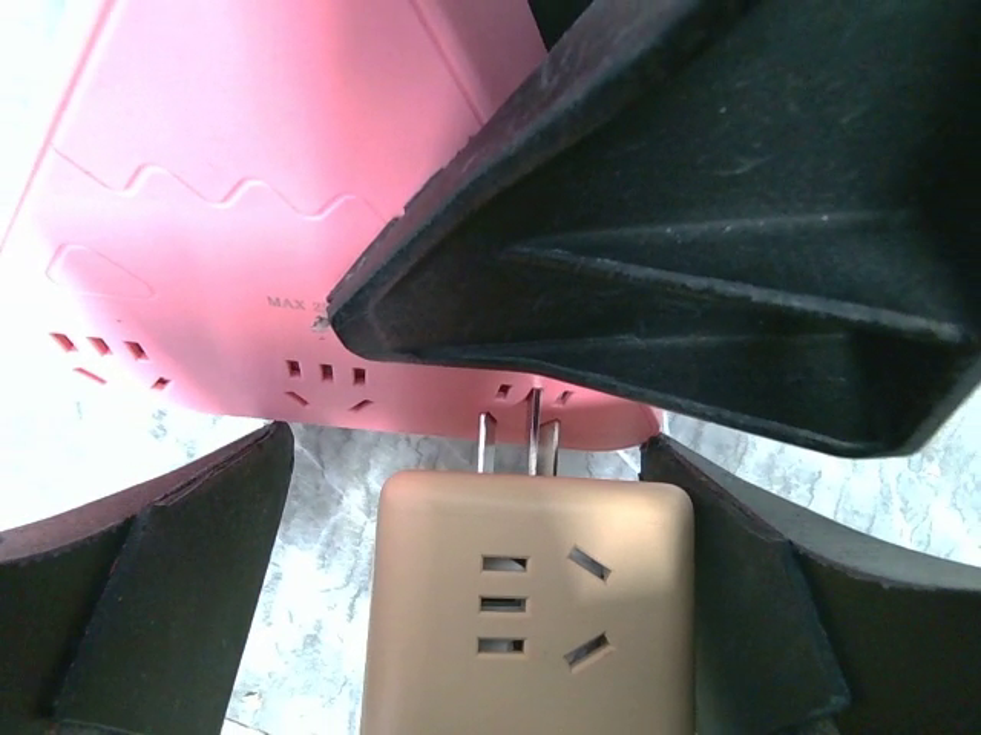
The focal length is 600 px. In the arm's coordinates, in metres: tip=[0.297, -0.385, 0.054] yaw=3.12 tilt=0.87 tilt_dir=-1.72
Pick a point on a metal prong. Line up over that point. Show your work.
Metal prong: pixel (488, 424)
Where the gripper would land: (464, 442)
Error right in the picture ≈ 0.003 m
Error up in the picture ≈ 0.007 m
Picture right, in the arm's axes = (cos(yaw), sin(yaw)) = (cos(3.12), sin(3.12)) = (-1.000, 0.022)
Picture up, in the arm's axes = (-sin(yaw), cos(yaw)) = (-0.022, -1.000)
Move = error right × picture right + error up × picture up = 0.003 × (-1.000, 0.022) + 0.007 × (-0.022, -1.000) = (-0.003, -0.007) m
Target = tip + move = (0.297, -0.385) + (-0.003, -0.007) = (0.294, -0.392) m
Distance to move = √((-0.003)² + (-0.007)²) = 0.008 m
Lined up before the move (within 0.02 m)? 0.008 < 0.02, so yes
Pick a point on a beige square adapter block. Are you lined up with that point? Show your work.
Beige square adapter block: pixel (532, 596)
Where the gripper would land: (464, 442)
Error right in the picture ≈ 0.004 m
Error up in the picture ≈ -0.015 m
Picture right, in the arm's axes = (cos(yaw), sin(yaw)) = (cos(3.12), sin(3.12)) = (-1.000, 0.022)
Picture up, in the arm's axes = (-sin(yaw), cos(yaw)) = (-0.022, -1.000)
Move = error right × picture right + error up × picture up = 0.004 × (-1.000, 0.022) + (-0.015) × (-0.022, -1.000) = (-0.004, 0.015) m
Target = tip + move = (0.297, -0.385) + (-0.004, 0.015) = (0.293, -0.370) m
Distance to move = √((-0.004)² + 0.015²) = 0.016 m
Lined up (within 0.02 m)? 0.016 < 0.02, so yes
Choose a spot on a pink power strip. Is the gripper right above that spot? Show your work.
Pink power strip: pixel (236, 141)
Where the gripper would land: (464, 442)
Error right in the picture ≈ -0.035 m
Error up in the picture ≈ 0.046 m
Picture right, in the arm's axes = (cos(yaw), sin(yaw)) = (cos(3.12), sin(3.12)) = (-1.000, 0.022)
Picture up, in the arm's axes = (-sin(yaw), cos(yaw)) = (-0.022, -1.000)
Move = error right × picture right + error up × picture up = -0.035 × (-1.000, 0.022) + 0.046 × (-0.022, -1.000) = (0.034, -0.047) m
Target = tip + move = (0.297, -0.385) + (0.034, -0.047) = (0.331, -0.432) m
Distance to move = √(0.034² + (-0.047)²) = 0.058 m
Lined up (within 0.02 m)? 0.058 ≥ 0.02, so no
